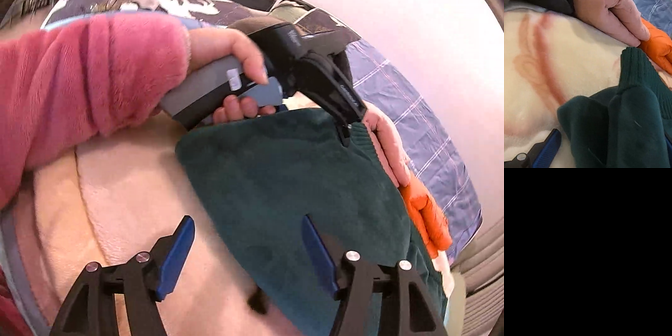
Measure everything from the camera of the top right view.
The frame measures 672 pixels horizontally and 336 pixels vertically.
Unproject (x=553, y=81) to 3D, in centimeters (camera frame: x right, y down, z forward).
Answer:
(-3.5, -0.3, 13.5)

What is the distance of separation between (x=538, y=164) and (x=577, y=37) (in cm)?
18.8

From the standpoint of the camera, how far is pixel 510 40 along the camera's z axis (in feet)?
0.429

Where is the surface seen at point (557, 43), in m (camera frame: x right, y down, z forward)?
(-0.042, -0.056, 0.172)

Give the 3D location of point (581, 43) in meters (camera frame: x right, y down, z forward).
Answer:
(-0.011, -0.064, 0.204)

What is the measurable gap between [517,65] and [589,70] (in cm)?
9.4

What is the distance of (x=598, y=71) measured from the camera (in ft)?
0.625

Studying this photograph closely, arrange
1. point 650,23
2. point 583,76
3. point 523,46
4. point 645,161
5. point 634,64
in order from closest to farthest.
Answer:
1. point 645,161
2. point 634,64
3. point 523,46
4. point 583,76
5. point 650,23

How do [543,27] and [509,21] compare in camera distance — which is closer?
[509,21]

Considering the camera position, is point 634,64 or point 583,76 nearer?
point 634,64

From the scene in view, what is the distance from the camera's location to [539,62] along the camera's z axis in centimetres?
13.7

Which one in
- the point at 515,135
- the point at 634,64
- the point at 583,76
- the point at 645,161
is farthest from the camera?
the point at 583,76

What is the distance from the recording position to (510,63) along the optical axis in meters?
0.117

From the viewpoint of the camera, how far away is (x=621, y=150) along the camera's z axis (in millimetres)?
71

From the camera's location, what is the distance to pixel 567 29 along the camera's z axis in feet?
0.670

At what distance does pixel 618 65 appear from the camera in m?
0.238

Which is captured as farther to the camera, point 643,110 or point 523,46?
point 523,46

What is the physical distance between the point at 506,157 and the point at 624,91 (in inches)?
3.98

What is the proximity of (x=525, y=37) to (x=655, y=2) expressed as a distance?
3.890 feet

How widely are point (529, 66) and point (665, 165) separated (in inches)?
5.63

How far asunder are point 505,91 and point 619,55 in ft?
0.719

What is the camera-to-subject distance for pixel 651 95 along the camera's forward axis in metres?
0.084

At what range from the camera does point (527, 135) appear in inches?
3.55
